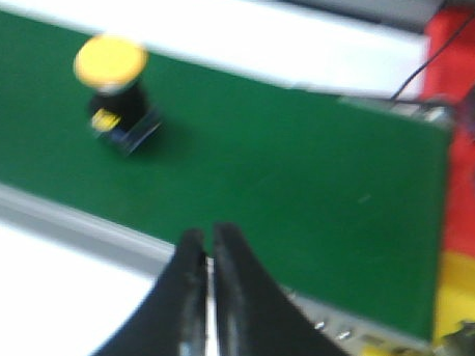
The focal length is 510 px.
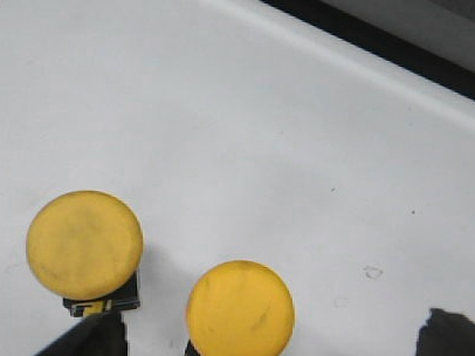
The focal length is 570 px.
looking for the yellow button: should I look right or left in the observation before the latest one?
left
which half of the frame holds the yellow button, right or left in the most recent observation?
left
